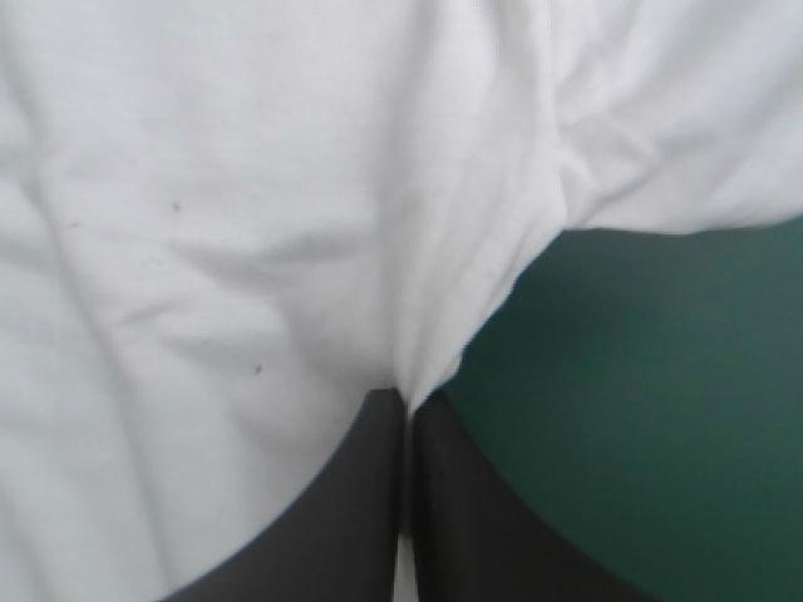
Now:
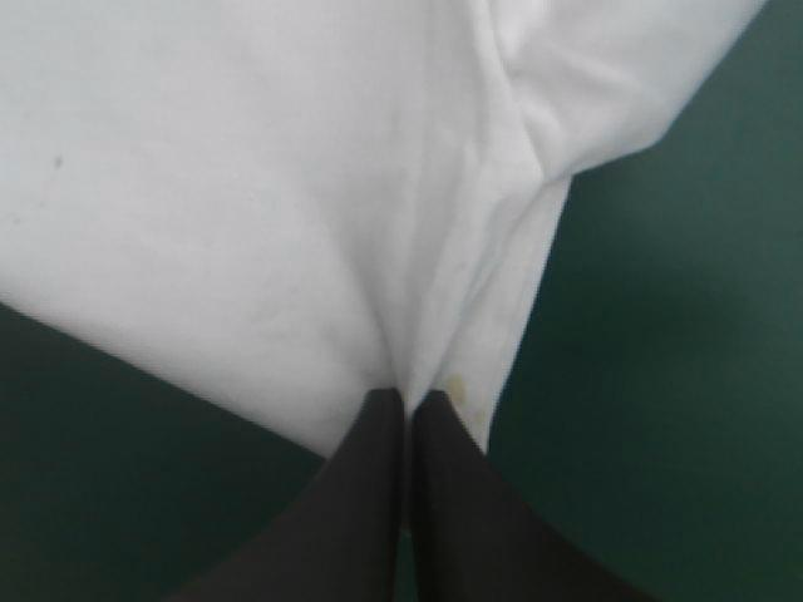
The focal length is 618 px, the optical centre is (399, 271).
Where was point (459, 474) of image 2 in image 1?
on the gripper
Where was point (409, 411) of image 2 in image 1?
on the gripper
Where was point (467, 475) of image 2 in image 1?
on the gripper
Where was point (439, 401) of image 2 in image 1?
on the gripper
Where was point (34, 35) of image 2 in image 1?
out of view
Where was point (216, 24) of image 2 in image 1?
out of view
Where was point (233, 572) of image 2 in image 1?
on the gripper
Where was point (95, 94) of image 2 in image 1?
out of view
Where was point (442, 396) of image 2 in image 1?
on the gripper
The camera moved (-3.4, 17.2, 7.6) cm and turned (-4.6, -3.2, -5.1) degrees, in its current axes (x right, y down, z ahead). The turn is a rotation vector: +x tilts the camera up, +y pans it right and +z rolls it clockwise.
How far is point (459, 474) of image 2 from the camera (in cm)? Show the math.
Match in image 1: it moves with the camera, so can't triangulate
Depth ≈ 8.7 cm
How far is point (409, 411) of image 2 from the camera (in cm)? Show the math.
Match in image 1: it moves with the camera, so can't triangulate
Depth ≈ 10.9 cm
